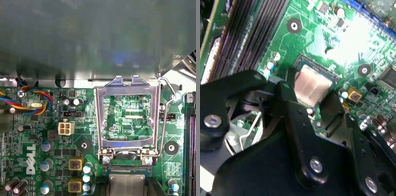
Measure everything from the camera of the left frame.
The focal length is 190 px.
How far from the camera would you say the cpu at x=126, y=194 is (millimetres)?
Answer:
151 millimetres
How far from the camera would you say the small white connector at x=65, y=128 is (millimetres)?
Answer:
149 millimetres
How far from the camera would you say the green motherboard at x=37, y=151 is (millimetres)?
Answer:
160 millimetres
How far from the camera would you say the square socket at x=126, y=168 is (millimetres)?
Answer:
155 millimetres
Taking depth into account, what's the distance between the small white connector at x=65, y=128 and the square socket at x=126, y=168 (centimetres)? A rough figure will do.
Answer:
6 centimetres
